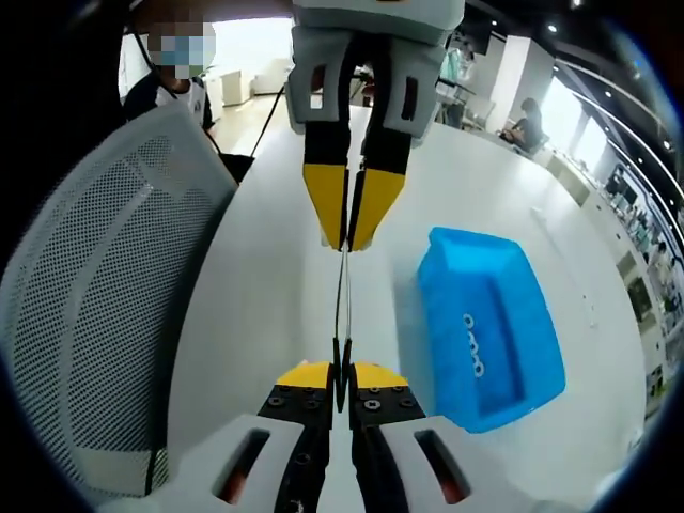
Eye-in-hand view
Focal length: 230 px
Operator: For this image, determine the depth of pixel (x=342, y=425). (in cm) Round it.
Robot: 13 cm
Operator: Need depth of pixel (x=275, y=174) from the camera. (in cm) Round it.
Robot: 31 cm
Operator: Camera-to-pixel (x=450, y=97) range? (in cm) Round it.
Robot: 155 cm
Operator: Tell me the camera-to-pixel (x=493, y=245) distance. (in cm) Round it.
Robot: 20 cm
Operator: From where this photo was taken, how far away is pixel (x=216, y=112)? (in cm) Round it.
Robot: 234 cm
